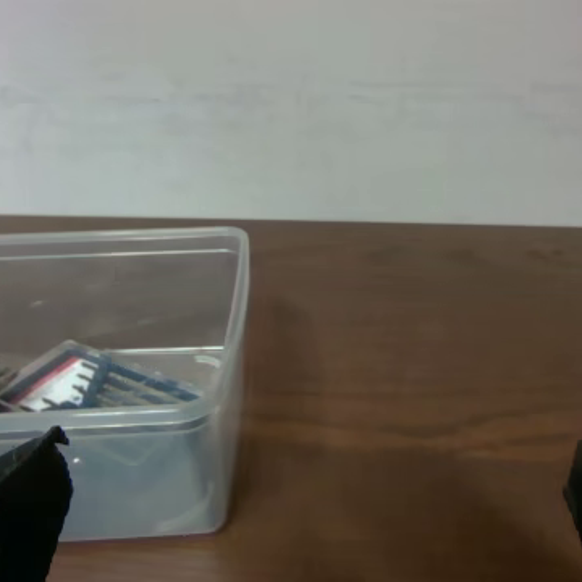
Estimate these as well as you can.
Q: Tell me the along-axis distance from the gripper's tips to the container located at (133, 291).
A: The container: 279 millimeters.
Q: Give me the side offset to the container, measured from the fingertips.
A: It's 135 millimeters left.
